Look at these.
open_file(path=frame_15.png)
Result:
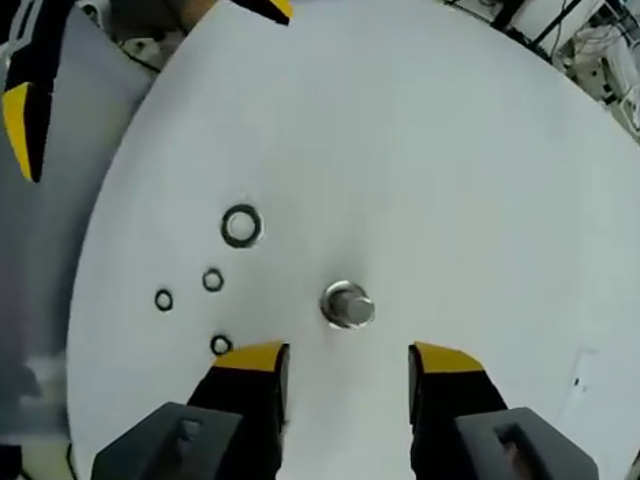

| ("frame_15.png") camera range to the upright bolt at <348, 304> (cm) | 16.0 |
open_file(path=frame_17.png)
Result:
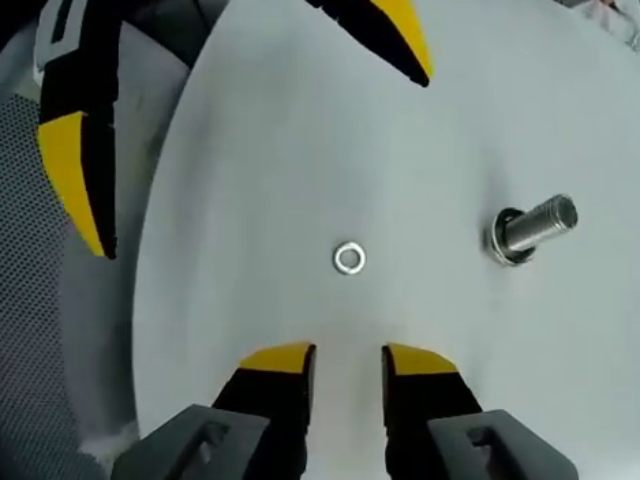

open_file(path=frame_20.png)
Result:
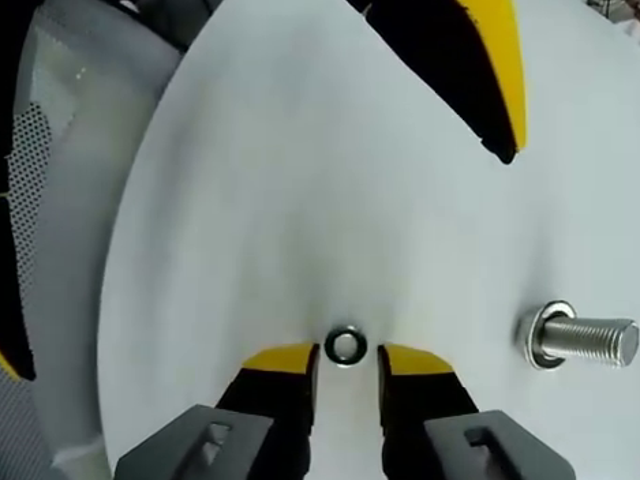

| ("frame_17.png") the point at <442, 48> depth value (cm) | 20.2 |
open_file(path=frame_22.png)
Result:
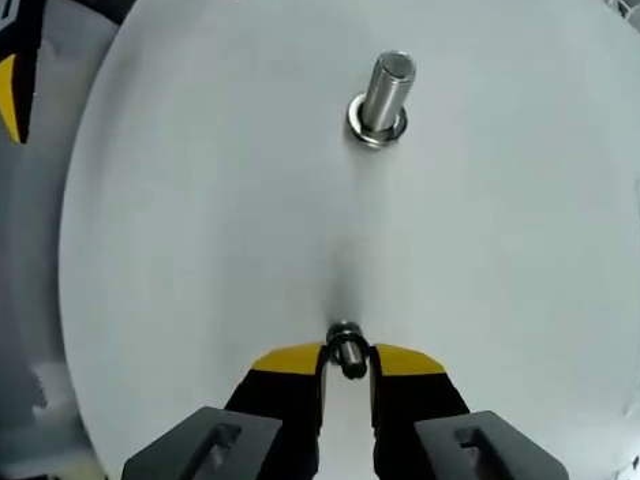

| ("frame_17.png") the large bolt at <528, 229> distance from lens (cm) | 12.2 |
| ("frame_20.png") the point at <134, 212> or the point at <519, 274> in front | point at <519, 274> |
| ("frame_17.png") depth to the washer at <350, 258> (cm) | 16.7 |
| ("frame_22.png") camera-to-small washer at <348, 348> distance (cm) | 12.2 |
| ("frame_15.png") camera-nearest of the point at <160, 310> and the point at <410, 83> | point at <160, 310> |
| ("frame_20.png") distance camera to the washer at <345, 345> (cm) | 12.5 |
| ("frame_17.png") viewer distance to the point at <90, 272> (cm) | 15.8 |
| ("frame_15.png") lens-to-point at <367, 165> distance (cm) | 24.2 |
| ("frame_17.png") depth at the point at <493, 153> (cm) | 17.6 |
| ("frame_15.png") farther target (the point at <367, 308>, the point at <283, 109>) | point at <283, 109> |
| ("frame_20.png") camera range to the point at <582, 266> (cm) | 12.0 |
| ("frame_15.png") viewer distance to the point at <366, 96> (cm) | 25.2 |
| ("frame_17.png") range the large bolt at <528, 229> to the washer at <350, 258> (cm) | 10.2 |
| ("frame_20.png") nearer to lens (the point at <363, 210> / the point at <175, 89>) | point at <363, 210> |
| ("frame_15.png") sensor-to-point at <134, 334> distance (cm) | 20.6 |
